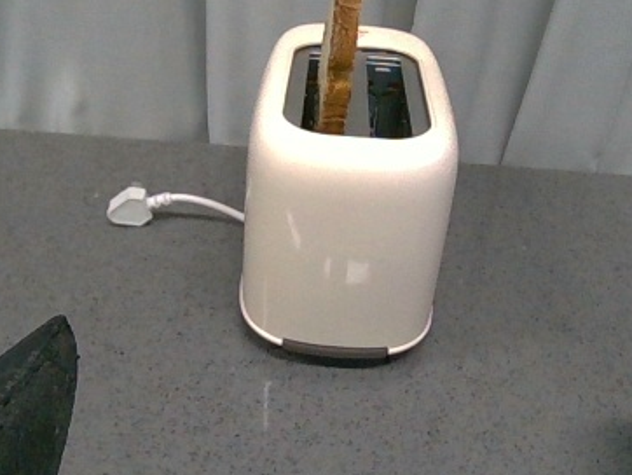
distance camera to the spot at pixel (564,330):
20.8 inches
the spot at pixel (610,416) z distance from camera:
18.3 inches
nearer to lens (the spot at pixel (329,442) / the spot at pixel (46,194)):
The spot at pixel (329,442)
